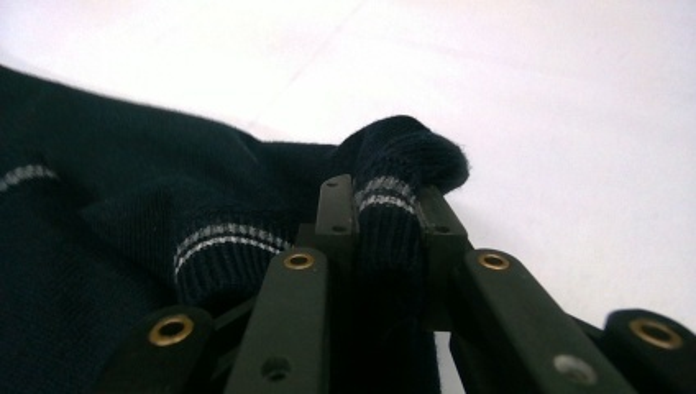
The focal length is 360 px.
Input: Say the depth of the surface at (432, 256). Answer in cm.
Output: 8.0cm.
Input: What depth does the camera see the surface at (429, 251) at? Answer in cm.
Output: 8.1cm.
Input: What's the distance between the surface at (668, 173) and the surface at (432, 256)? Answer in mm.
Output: 164mm.
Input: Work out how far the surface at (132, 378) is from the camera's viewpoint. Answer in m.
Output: 0.050m.
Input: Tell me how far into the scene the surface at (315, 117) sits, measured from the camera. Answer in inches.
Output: 8.0in.
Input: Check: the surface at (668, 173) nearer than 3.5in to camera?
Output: No.
